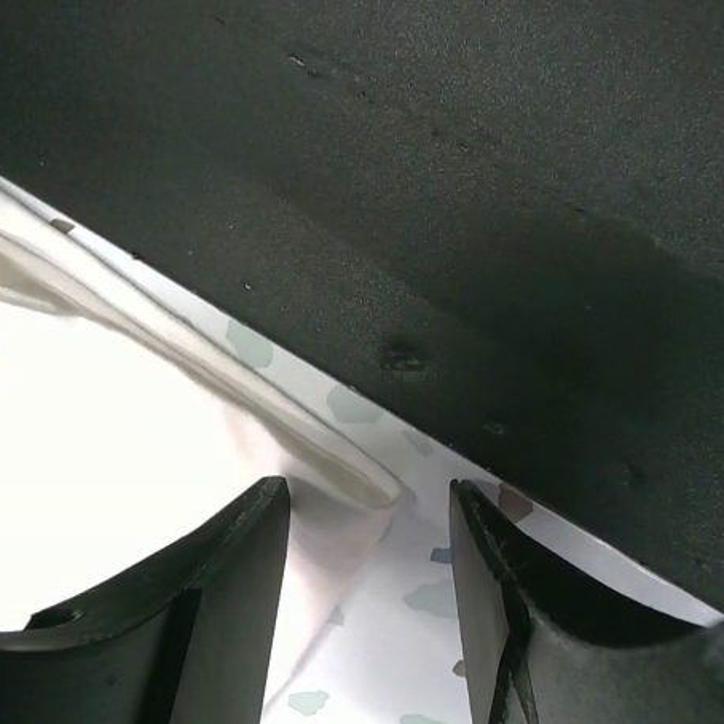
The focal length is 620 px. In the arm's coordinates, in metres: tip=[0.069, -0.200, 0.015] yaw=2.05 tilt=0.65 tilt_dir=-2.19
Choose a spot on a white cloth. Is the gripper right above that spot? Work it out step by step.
White cloth: at (67, 429)
Going straight down, the gripper lands at: (379, 477)
Gap right in the picture ≈ -0.097 m
Gap up in the picture ≈ 0.001 m
Picture right, in the arm's axes = (cos(yaw), sin(yaw)) = (cos(2.05), sin(2.05)) = (-0.461, 0.887)
Picture up, in the arm's axes = (-sin(yaw), cos(yaw)) = (-0.887, -0.461)
Move = gap right × picture right + gap up × picture up = -0.097 × (-0.461, 0.887) + 0.001 × (-0.887, -0.461) = (0.044, -0.087) m
Target = tip + move = (0.069, -0.200) + (0.044, -0.087) = (0.113, -0.287) m
Distance to move = √(0.044² + (-0.087)²) = 0.097 m
Lined up (within 0.02 m)? 0.097 ≥ 0.02, so no
